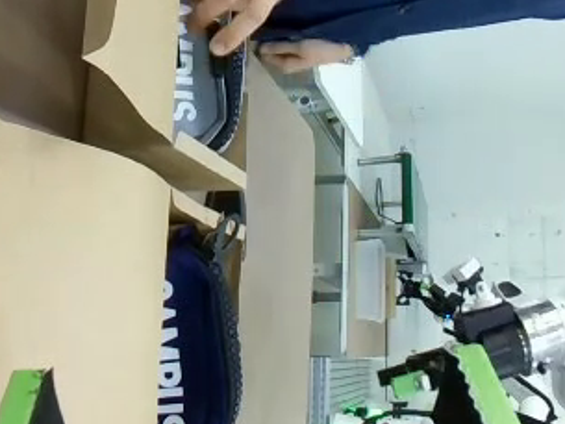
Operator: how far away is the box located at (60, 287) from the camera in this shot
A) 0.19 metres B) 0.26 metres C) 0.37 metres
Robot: C) 0.37 metres
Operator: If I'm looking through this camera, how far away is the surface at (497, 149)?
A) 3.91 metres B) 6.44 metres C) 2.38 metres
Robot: A) 3.91 metres
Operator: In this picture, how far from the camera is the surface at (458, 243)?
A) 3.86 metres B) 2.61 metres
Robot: A) 3.86 metres
